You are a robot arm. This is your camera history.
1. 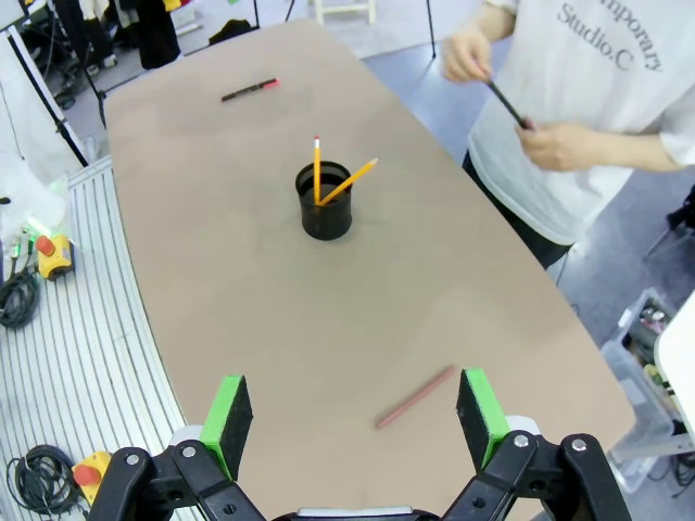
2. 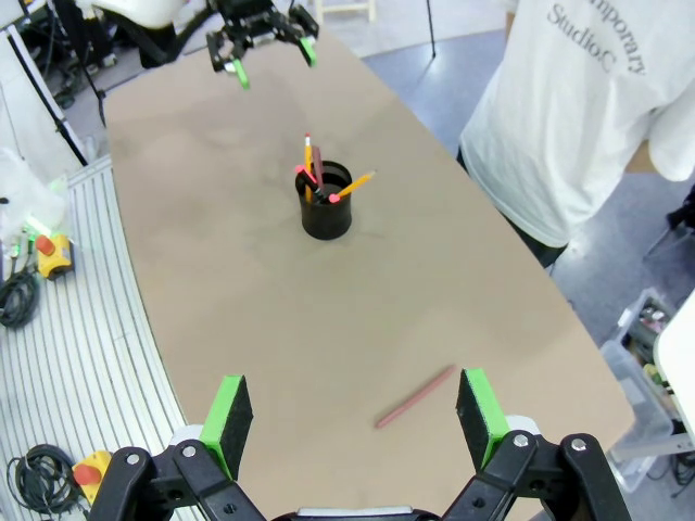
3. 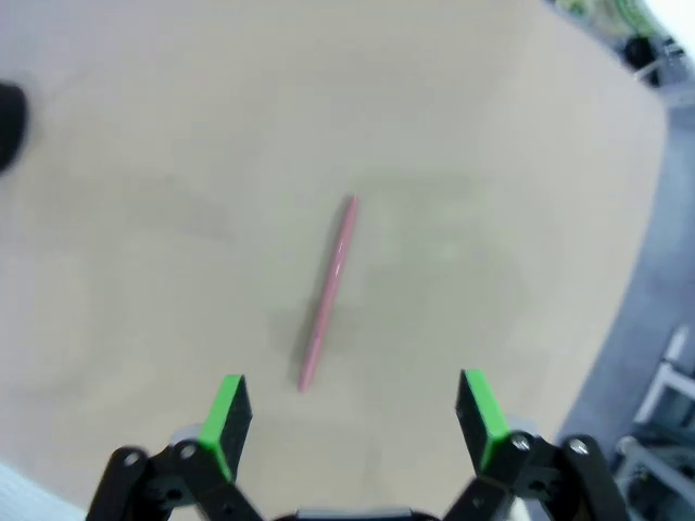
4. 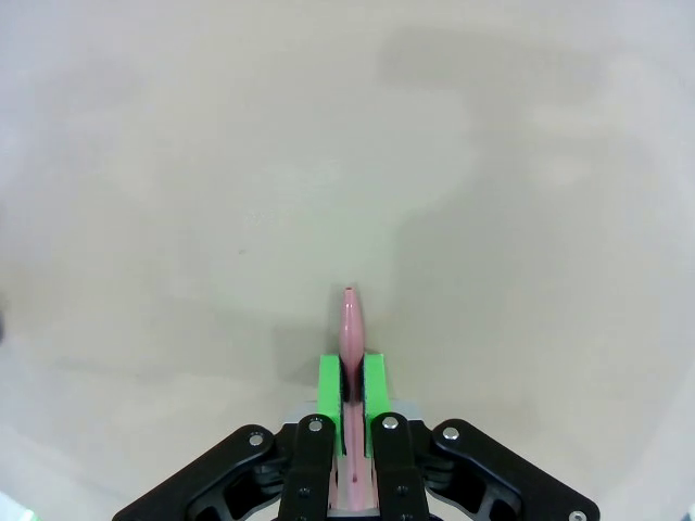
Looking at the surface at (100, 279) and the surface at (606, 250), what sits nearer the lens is the surface at (606, 250).
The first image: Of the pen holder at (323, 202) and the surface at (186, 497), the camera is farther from the pen holder at (323, 202).
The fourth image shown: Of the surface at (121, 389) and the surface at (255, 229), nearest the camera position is the surface at (255, 229).
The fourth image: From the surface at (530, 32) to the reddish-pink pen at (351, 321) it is 12.8 cm.
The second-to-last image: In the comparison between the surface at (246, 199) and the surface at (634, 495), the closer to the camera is the surface at (246, 199).
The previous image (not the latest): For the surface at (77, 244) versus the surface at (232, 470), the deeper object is the surface at (77, 244).
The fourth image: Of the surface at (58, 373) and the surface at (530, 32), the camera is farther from the surface at (58, 373).
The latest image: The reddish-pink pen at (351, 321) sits 15.1 cm from the camera.
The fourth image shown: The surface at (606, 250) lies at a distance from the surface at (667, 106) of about 6.7 cm.
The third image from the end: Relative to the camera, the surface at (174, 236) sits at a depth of 63.3 cm.
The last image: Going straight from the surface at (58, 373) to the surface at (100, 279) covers 9.4 cm.
